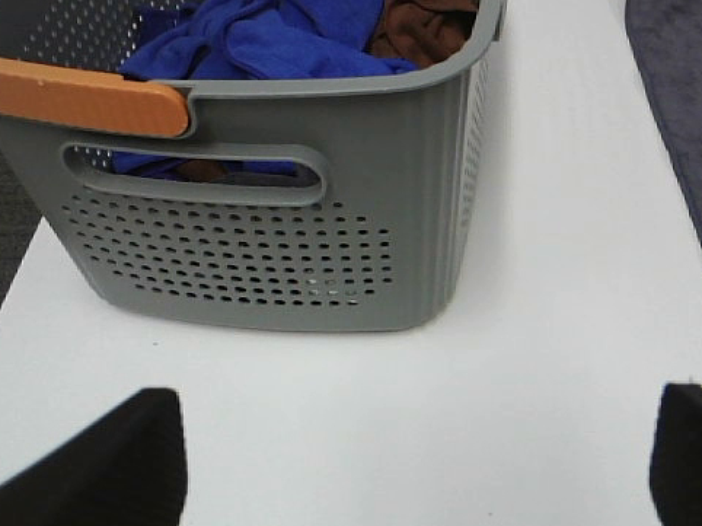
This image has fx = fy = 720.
* **gripper lateral delta to the orange handle at (72, 93):** 5 in to the left.
* **end effector to the orange handle at (72, 93) axial:** 8 in.
* **Aim at the orange handle at (72, 93) image vertical direction:** Up.
